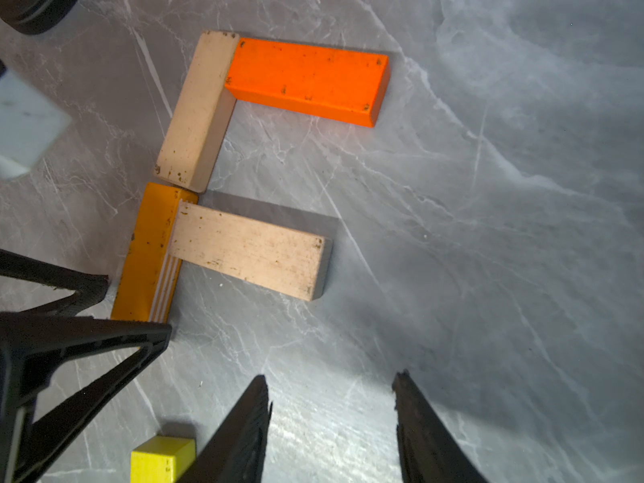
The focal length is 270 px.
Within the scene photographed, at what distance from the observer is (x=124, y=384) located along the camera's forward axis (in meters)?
0.140

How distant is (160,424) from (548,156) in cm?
24.0

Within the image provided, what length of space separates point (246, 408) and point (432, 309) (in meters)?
0.086

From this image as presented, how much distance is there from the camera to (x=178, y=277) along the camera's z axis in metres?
0.170

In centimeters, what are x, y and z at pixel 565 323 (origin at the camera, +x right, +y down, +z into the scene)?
(9.9, 3.1, 10.6)

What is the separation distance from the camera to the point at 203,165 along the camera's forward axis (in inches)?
6.37

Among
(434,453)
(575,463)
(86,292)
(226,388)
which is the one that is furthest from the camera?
(86,292)

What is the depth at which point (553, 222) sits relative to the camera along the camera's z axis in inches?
4.36

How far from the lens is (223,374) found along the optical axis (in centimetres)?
15.3

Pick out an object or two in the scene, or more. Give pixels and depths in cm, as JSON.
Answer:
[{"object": "orange block", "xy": [305, 79], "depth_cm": 13.9}, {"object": "amber block", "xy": [147, 255], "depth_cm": 16.1}, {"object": "pale block", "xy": [197, 112], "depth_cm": 16.0}]

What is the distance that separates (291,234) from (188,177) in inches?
2.86

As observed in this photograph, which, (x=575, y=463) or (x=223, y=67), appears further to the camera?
(x=223, y=67)

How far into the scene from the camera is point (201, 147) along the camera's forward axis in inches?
6.19

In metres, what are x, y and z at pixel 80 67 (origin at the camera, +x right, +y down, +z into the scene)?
(-0.194, -0.131, 0.223)

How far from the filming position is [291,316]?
5.66 inches

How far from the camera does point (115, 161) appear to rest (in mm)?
199

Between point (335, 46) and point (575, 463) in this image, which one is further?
point (335, 46)

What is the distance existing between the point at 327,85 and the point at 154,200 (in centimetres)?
11.7
